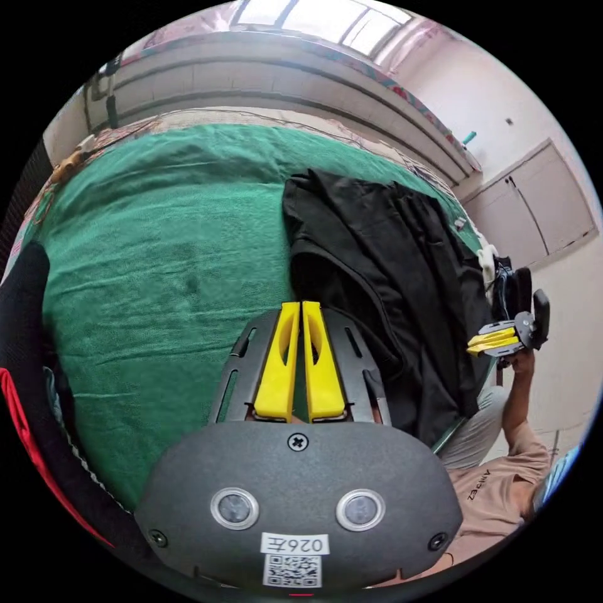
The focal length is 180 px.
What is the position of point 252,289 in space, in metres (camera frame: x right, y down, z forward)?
(-0.056, -0.019, 0.191)

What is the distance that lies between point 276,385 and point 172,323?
0.15 meters

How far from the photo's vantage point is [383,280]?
267 millimetres

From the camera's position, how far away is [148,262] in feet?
0.52

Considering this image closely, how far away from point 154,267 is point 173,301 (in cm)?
5.1

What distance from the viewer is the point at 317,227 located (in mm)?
242

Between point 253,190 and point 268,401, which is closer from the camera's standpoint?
point 268,401

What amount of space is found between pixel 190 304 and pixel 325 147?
420 mm

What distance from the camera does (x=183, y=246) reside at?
177mm

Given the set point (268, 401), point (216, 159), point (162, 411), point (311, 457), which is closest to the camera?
point (311, 457)

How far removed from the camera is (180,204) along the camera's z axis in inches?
7.46

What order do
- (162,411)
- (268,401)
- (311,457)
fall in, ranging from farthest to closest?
(162,411) → (268,401) → (311,457)

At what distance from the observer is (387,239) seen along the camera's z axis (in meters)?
0.29

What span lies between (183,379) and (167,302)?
0.08m

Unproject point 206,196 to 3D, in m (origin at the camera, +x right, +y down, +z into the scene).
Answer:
(-0.140, -0.161, 0.205)

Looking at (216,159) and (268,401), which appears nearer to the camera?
(268,401)

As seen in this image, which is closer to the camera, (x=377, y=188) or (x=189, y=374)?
(x=189, y=374)

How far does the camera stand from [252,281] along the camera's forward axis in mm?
193

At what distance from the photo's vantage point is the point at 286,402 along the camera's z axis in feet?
0.21

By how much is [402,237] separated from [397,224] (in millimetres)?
31

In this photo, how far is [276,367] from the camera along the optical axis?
0.08 metres

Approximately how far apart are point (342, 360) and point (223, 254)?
17.8 centimetres

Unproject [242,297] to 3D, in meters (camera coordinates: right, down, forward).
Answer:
(-0.066, -0.011, 0.186)
